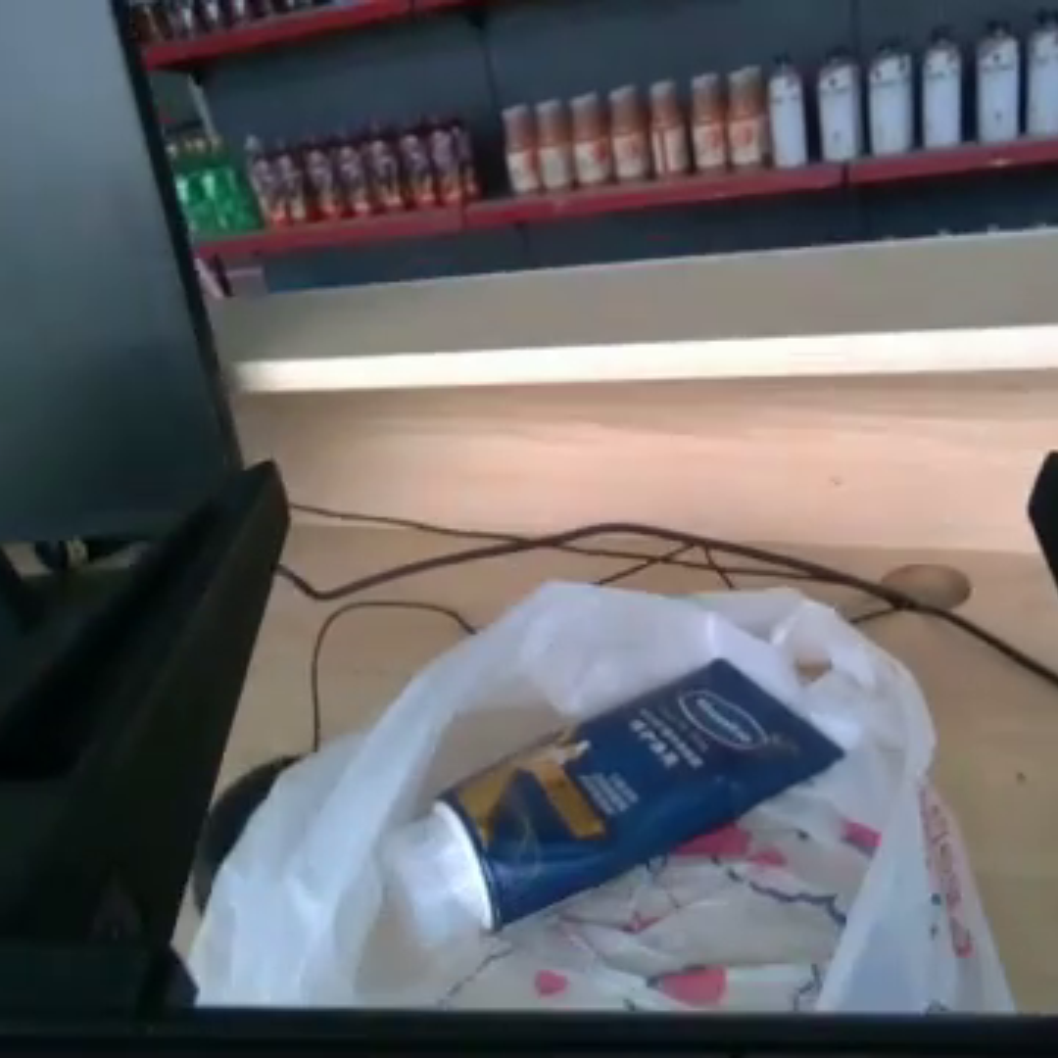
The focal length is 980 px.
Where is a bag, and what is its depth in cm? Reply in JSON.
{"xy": [695, 936], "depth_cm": 38.2}
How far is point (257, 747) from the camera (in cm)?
54.4
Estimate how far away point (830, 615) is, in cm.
45.0
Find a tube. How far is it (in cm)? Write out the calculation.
Position in the image: (630, 780)
Opposite edges: (595, 718), (660, 856)
Apparent size = √((660 - 595)² + (856 - 718)²) = 153 px
True size ≈ 6.8 cm
Depth = focal length × true size / apparent size = 980 × 6.8 / 153 = 43.6 cm
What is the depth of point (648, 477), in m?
0.626
